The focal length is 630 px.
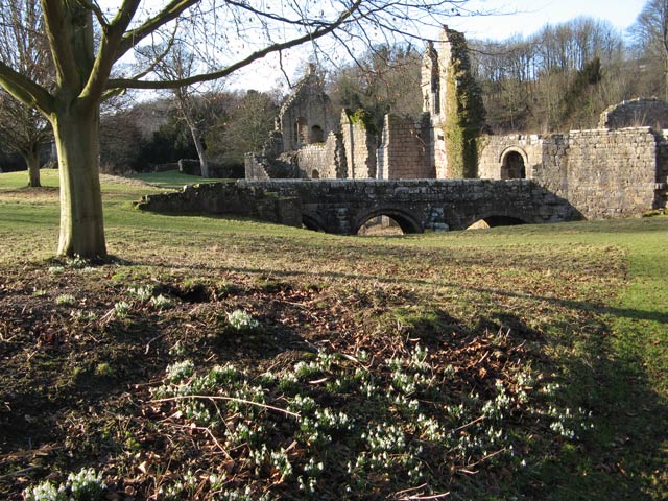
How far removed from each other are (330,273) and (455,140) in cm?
2258

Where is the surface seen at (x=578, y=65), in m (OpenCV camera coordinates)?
(19.68, -14.90, 50.28)

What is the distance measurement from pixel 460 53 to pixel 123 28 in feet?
76.7

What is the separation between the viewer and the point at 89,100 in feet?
24.0

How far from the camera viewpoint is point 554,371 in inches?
217

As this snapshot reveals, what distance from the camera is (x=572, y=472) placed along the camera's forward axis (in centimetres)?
448

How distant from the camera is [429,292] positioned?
7.07 m

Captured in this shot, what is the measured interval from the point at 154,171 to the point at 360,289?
1900 inches

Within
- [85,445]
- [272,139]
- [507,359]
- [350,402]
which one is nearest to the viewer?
[85,445]

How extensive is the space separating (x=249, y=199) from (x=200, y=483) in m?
15.6

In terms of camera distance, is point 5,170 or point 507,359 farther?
point 5,170

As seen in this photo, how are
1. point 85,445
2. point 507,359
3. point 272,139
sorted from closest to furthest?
point 85,445
point 507,359
point 272,139

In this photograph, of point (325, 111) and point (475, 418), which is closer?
point (475, 418)

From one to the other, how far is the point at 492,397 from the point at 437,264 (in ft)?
16.4

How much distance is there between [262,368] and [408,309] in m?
1.84

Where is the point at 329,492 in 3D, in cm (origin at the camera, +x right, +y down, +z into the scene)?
(-3, 147, 380)

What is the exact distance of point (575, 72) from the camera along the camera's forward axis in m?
45.2

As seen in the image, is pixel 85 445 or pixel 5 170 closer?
pixel 85 445

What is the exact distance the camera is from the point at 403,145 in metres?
30.8

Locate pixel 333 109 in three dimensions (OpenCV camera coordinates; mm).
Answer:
(-38, -10227, 45219)

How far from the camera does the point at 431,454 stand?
4.30m

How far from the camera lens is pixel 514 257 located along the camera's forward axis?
36.0 feet

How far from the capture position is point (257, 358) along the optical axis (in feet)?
16.6
